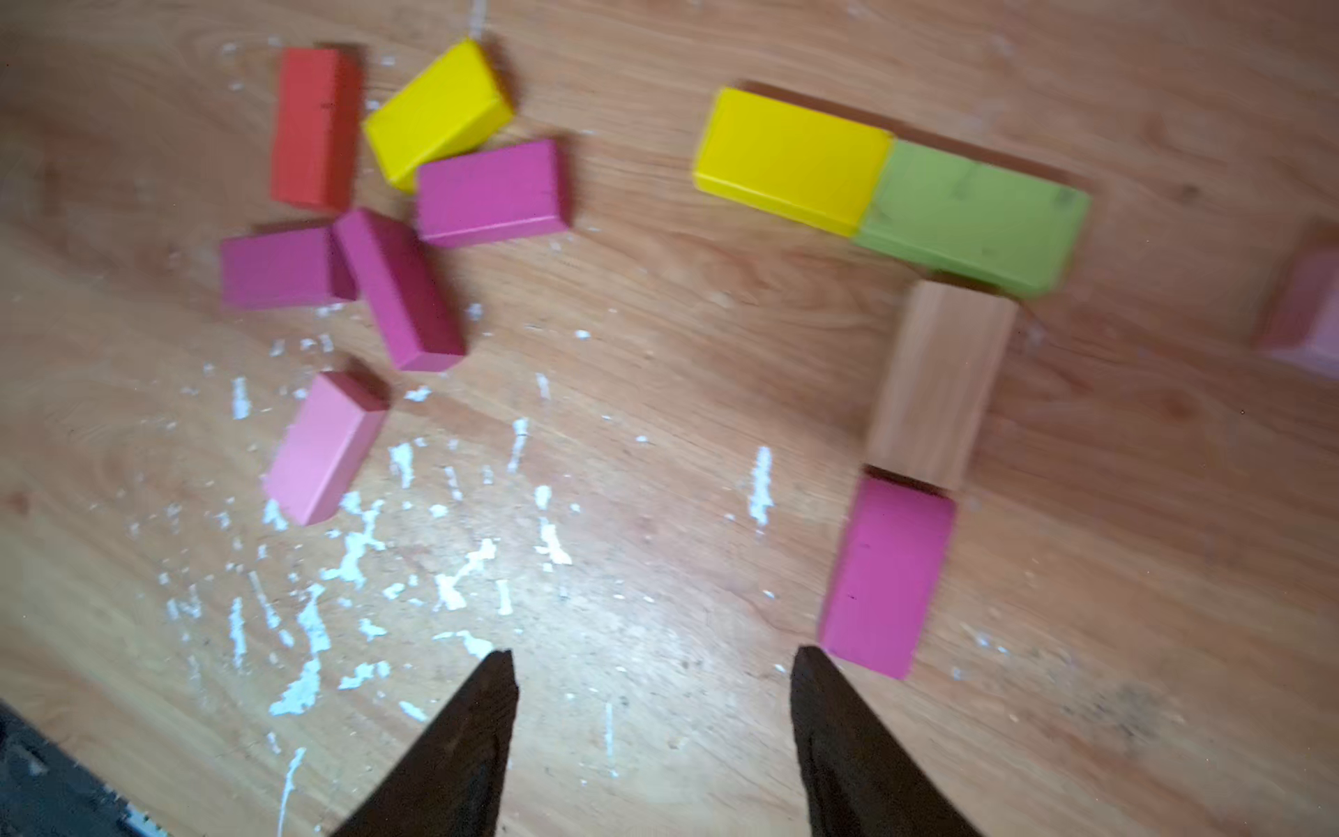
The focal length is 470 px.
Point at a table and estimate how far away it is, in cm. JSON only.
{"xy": [653, 326], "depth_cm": 19.0}
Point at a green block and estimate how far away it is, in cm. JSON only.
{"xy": [971, 214], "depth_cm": 15.1}
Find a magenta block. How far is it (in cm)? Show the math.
Location: (887, 573)
Edges: (857, 664), (912, 487)
Apparent span = √((912 - 857)² + (664 - 487)²) = 185 px
True span ≈ 6.1 cm
Depth = focal length · true span / apparent span = 470 · 6.1 / 185 = 15.5 cm
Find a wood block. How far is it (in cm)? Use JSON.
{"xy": [939, 385], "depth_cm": 15.7}
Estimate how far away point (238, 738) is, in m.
0.249
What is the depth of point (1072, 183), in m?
0.157
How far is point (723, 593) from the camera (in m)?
0.187
